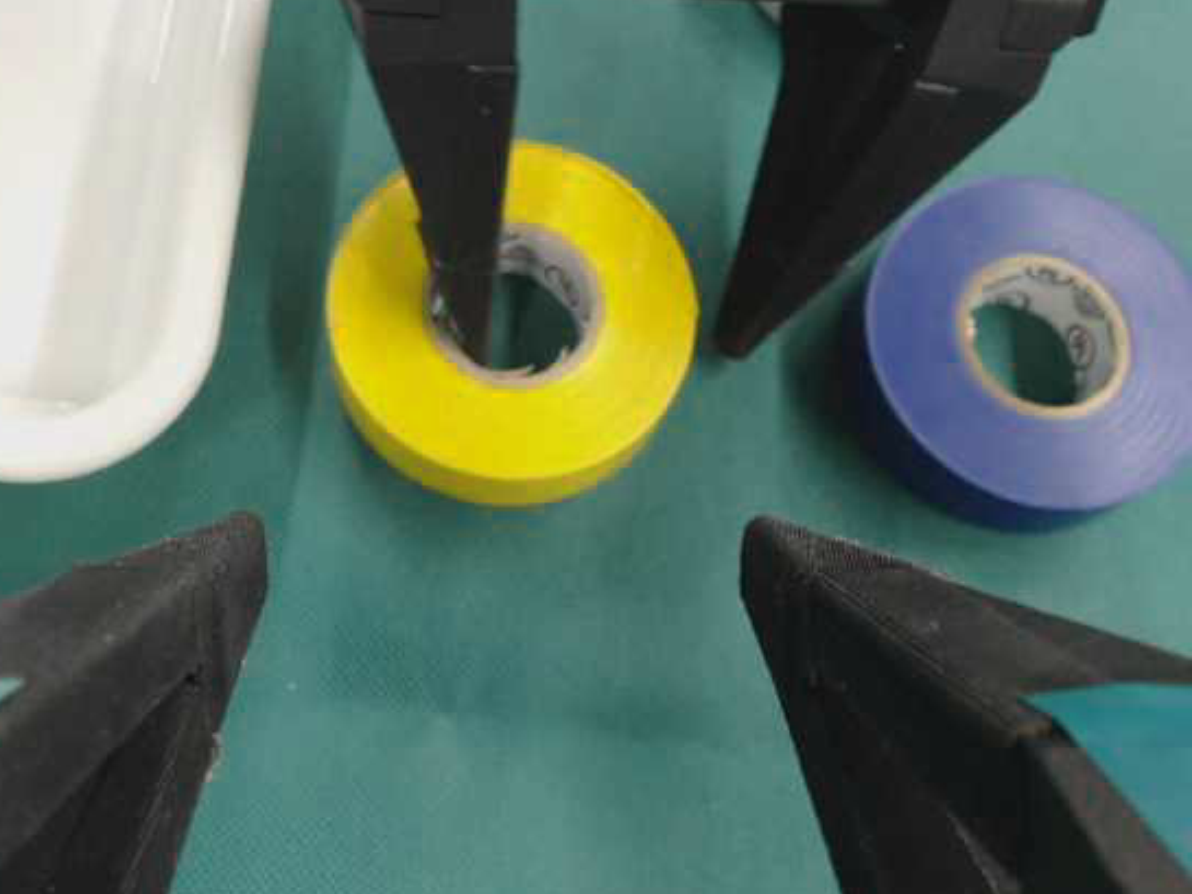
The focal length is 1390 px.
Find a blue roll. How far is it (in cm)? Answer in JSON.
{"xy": [1039, 245], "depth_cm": 28.9}
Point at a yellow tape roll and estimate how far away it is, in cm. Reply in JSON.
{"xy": [495, 438], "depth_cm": 26.5}
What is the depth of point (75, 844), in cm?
13.1
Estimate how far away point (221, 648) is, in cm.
14.9
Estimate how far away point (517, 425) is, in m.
0.266
